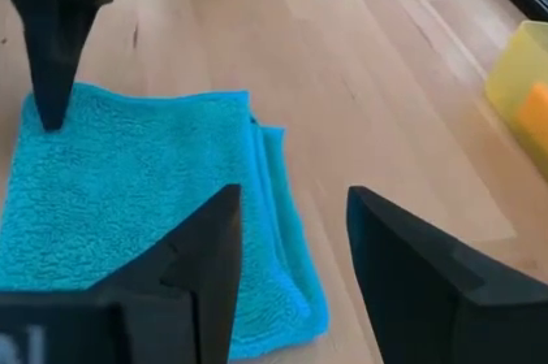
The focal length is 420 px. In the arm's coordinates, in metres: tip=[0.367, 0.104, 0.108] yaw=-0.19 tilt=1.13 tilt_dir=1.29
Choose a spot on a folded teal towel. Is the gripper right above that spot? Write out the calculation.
Folded teal towel: at (150, 212)
Spot straight below the gripper: (239, 346)
Error right in the image ~ -0.051 m
Error up in the image ~ 0.063 m
Image right, in the arm's axes = (cos(yaw), sin(yaw)) = (cos(-0.19), sin(-0.19)) = (0.982, -0.189)
Image up, in the arm's axes = (-sin(yaw), cos(yaw)) = (0.189, 0.982)
Move = error right * image right + error up * image up = -0.051 * (0.982, -0.189) + 0.063 * (0.189, 0.982) = (-0.038, 0.072) m
Target = tip + move = (0.367, 0.104) + (-0.038, 0.072) = (0.329, 0.176) m
Distance to move = sqrt((-0.038)**2 + 0.072**2) = 0.081 m
Lined up (within 0.02 m)? 0.081 >= 0.02, so no
